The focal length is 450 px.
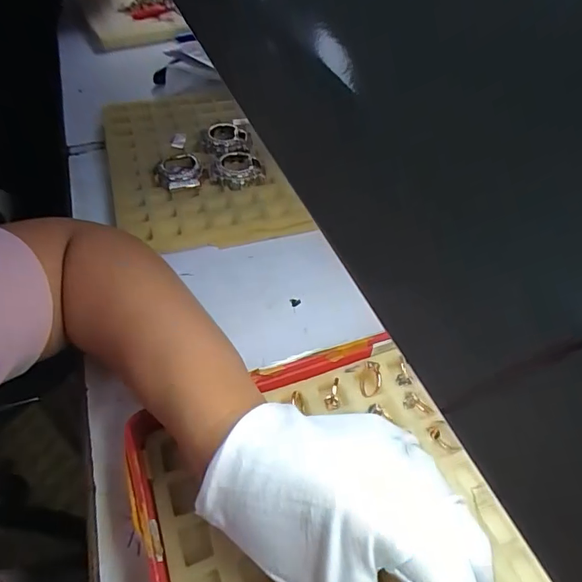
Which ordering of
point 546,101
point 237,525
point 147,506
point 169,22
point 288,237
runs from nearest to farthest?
1. point 237,525
2. point 147,506
3. point 546,101
4. point 288,237
5. point 169,22

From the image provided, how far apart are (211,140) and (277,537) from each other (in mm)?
396

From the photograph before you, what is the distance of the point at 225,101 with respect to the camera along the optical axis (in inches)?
20.80

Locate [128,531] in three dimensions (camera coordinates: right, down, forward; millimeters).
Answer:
(-92, 136, 255)

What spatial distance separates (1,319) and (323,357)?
0.19 meters

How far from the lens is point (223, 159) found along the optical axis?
45.7 cm

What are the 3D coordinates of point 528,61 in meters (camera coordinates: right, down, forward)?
(0.146, -0.141, 0.277)

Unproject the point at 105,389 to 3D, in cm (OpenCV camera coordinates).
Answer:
(-12.8, 6.8, 31.3)

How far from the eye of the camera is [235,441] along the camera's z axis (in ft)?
0.64

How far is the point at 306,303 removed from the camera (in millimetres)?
368

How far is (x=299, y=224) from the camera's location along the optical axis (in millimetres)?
422

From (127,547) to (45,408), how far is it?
0.61 m

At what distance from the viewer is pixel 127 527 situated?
0.842ft

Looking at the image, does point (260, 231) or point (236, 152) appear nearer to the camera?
point (260, 231)

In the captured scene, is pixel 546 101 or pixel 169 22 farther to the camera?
pixel 169 22

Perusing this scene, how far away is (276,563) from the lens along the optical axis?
17.5 cm

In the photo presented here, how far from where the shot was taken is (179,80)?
0.59 m

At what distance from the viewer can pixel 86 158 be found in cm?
49.4

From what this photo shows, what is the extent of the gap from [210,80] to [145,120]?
0.11 m

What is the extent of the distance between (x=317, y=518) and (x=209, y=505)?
5.1 cm

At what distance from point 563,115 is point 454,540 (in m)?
0.29

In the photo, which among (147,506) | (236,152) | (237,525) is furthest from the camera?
(236,152)

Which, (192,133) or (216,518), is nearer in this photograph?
(216,518)
